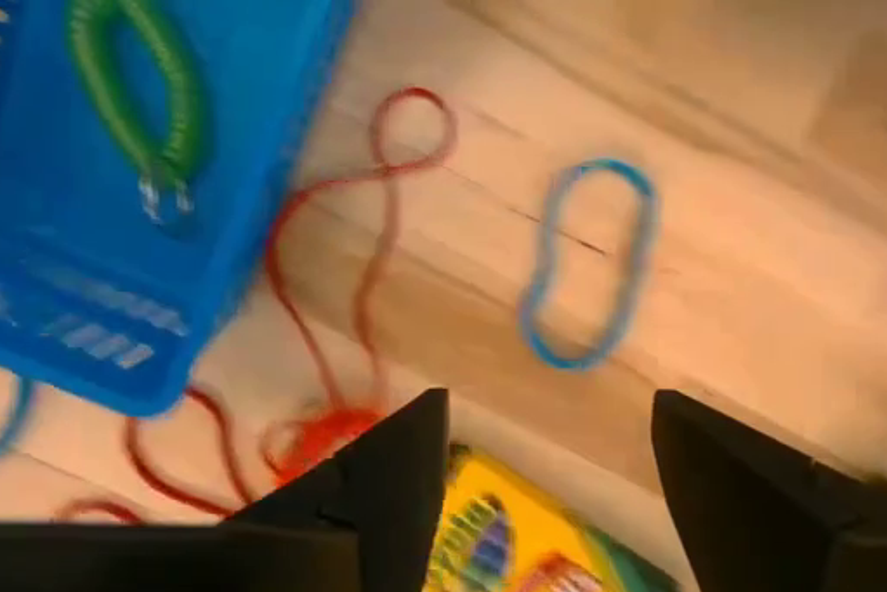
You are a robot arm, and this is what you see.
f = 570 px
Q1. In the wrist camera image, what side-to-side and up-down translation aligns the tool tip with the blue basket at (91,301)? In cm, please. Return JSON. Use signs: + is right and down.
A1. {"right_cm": -13.1, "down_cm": -0.2}

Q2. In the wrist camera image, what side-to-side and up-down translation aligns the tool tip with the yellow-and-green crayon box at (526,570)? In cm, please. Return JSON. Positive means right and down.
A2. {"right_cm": -0.1, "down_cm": 9.5}

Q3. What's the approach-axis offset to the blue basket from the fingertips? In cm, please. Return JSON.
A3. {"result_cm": 5.9}

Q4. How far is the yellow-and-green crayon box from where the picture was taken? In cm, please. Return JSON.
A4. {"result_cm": 19.4}

